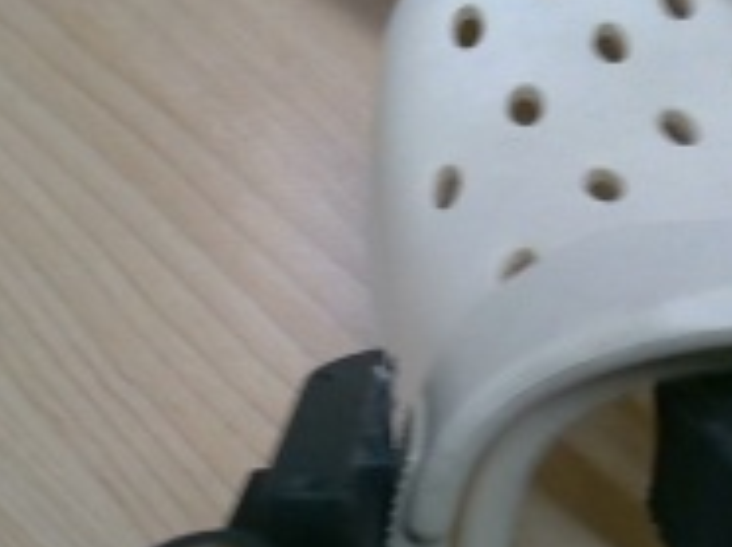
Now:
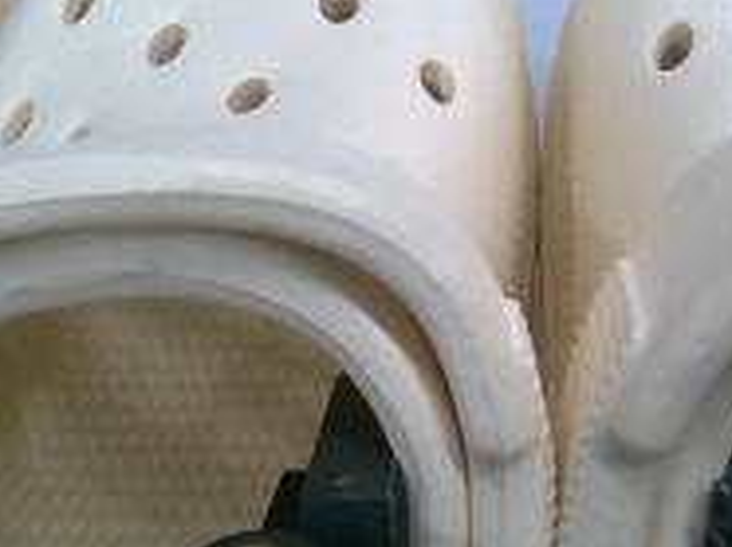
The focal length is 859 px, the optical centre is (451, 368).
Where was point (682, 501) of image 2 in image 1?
moved
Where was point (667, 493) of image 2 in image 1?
moved
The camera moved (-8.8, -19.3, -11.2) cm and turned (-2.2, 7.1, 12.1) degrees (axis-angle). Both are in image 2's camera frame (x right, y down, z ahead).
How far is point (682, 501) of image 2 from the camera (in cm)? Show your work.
Same point in image 1: it moved, so can't triangulate
Estimated depth ≈ 7.8 cm
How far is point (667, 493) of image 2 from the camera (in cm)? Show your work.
Same point in image 1: it moved, so can't triangulate
Estimated depth ≈ 7.8 cm
